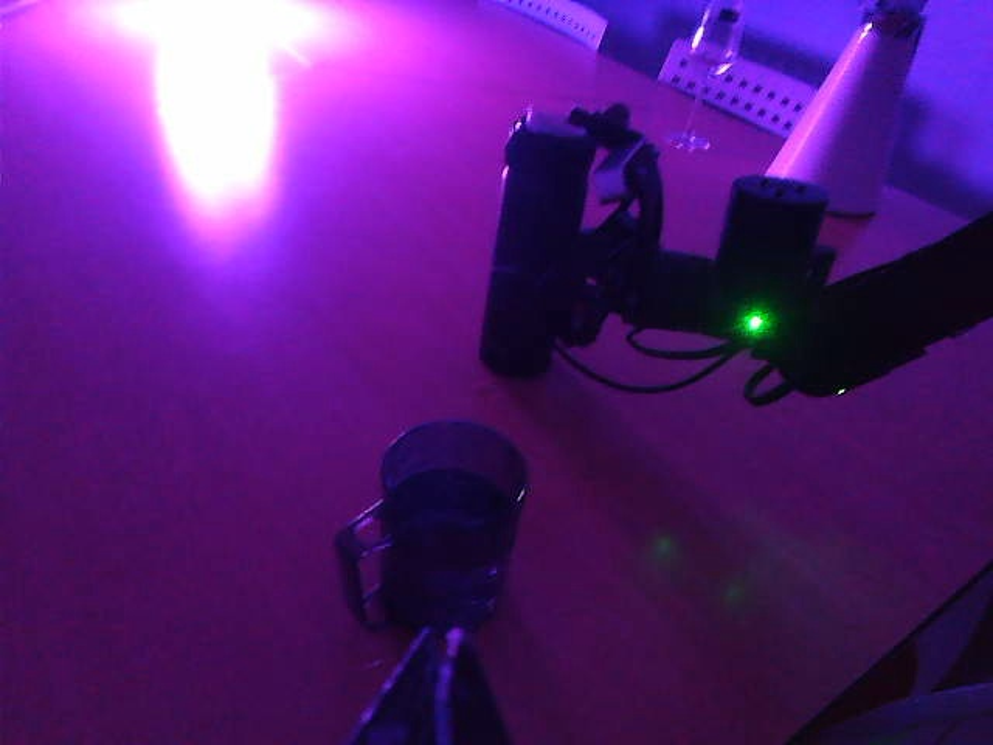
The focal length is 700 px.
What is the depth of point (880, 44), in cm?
90.6
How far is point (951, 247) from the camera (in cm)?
42.0
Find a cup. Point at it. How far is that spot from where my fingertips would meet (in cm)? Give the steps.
Where the fingertips would meet: at (440, 656), depth: about 9.5 cm
Cup: at (453, 477), depth: about 40.2 cm
Forward = object depth - fingertip depth = 40.2 - 9.5 = 30.7 cm
Right of the fingertips: about -2.3 cm
Down from the fingertips: about 2.1 cm
Distance = sqrt(forward^2 + right^2 + down^2) = sqrt(30.7^2 + (-2.3)^2 + 2.1^2) = 30.9 cm
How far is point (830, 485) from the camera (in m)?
0.553
